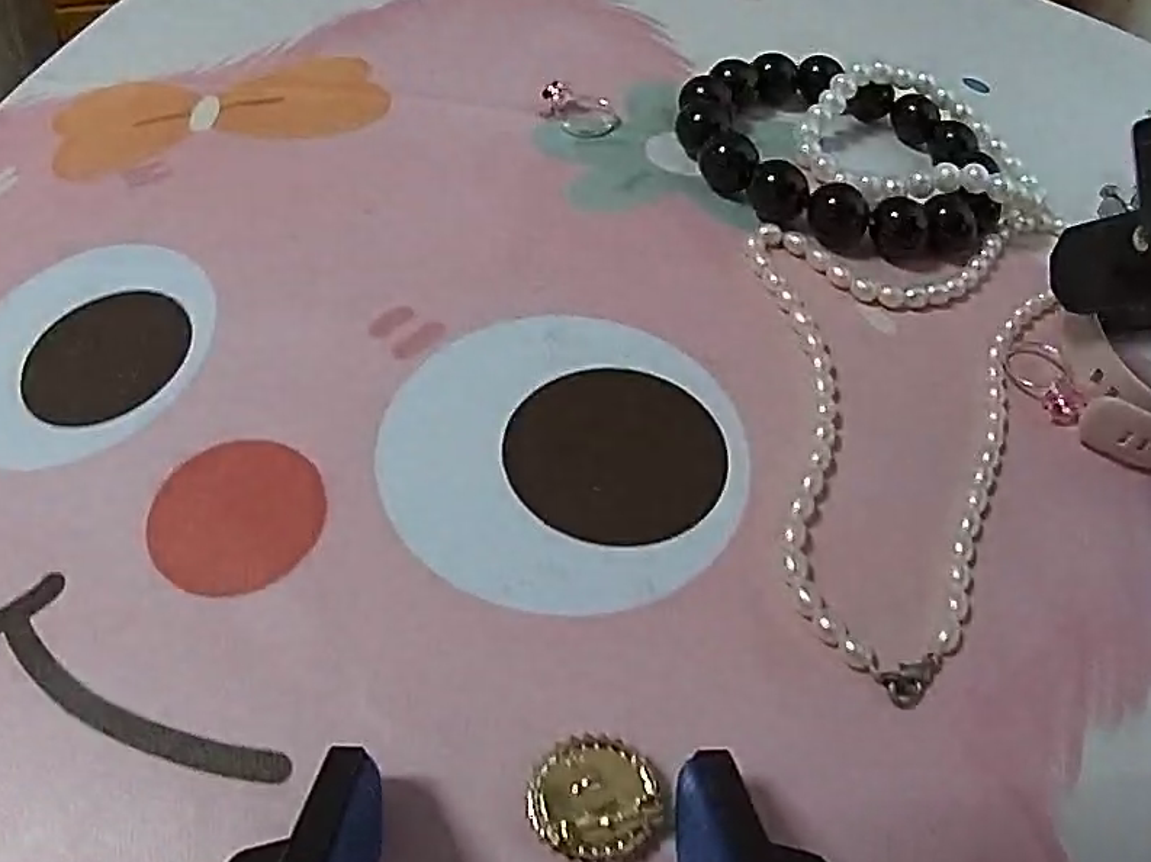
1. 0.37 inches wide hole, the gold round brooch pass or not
nope
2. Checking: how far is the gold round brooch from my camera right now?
approximately 5.1 inches
